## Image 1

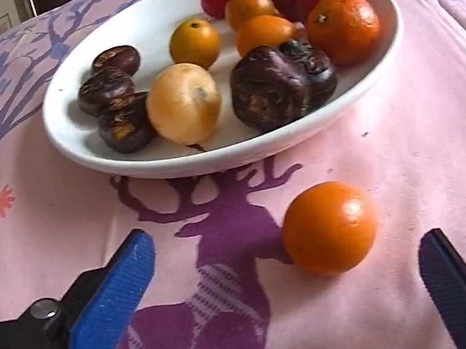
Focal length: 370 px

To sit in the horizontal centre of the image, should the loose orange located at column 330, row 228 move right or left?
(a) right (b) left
b
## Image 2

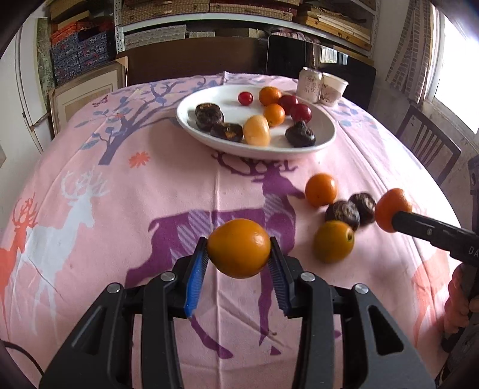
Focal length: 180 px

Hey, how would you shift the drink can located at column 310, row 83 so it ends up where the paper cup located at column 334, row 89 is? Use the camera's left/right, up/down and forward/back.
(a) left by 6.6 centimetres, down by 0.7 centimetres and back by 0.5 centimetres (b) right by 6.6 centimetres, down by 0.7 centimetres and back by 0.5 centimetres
b
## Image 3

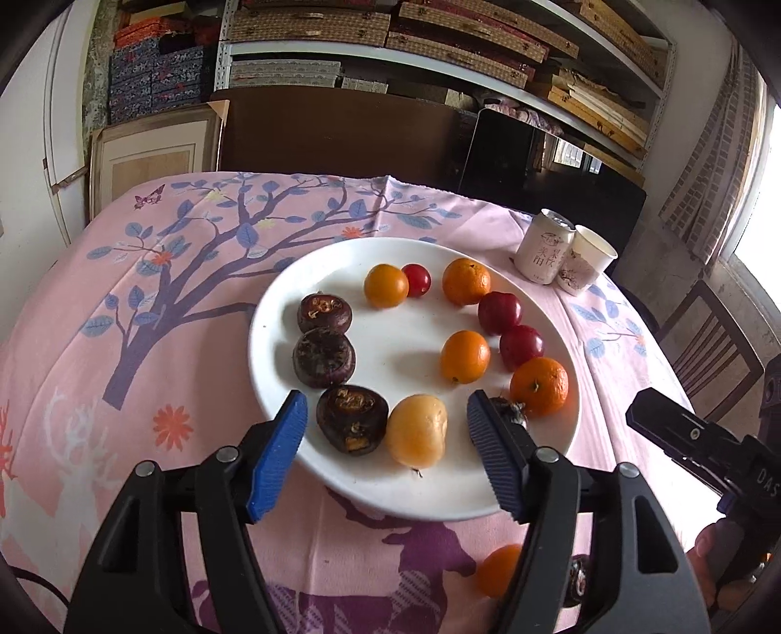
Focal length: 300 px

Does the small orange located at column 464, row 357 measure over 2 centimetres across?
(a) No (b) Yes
b
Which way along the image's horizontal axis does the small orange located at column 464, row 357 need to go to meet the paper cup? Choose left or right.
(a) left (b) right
b
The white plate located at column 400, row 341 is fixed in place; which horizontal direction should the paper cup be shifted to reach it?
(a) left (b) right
a
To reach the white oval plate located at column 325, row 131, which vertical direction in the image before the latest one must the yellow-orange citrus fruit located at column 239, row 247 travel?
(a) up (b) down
a
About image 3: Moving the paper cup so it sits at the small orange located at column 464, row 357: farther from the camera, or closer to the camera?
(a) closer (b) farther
a
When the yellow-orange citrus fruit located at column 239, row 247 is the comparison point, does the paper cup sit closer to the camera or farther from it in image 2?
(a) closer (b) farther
b
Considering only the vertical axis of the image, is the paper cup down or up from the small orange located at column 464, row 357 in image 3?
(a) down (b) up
b
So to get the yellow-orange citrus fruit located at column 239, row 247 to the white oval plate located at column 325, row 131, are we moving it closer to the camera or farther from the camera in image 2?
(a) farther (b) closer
a
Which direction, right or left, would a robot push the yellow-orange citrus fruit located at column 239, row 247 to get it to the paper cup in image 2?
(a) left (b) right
b
